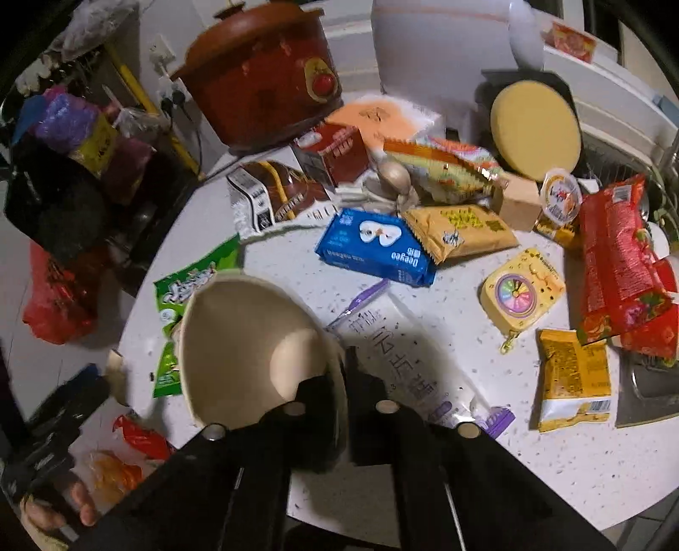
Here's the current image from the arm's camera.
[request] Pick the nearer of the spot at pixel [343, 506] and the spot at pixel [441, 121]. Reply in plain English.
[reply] I'd say the spot at pixel [343, 506].
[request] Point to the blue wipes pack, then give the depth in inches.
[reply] [378, 246], 7in
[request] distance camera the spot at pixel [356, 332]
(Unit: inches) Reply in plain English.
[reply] About 7in from the camera.
